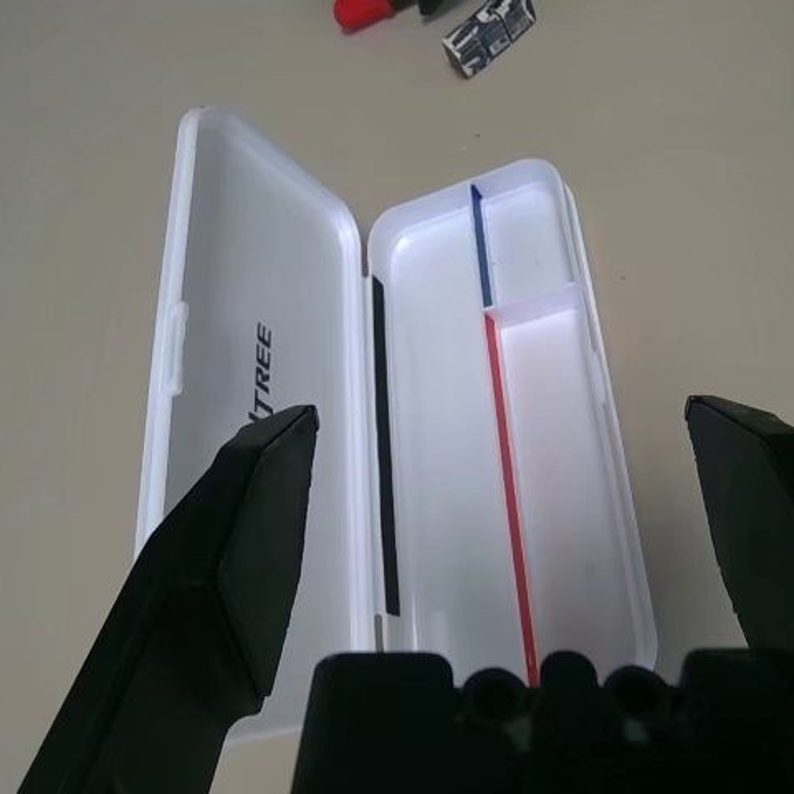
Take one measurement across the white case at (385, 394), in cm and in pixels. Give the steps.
Physical size ≈ 14.9 cm
Opposite edges: (146, 438), (605, 355)
Apparent size = √((605 − 146)² + (438 − 355)²) = 466 px
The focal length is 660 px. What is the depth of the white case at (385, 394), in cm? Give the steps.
Distance from the camera = focal length × physical size / apparent size = 660 × 14.9 / 466 = 21.1 cm
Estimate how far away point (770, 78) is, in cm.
24.4
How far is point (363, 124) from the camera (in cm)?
32.6
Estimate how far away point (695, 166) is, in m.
0.245
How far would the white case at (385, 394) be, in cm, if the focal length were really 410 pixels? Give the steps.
Distance from the camera = focal length × physical size / apparent size = 410 × 14.9 / 466 = 13.1 cm
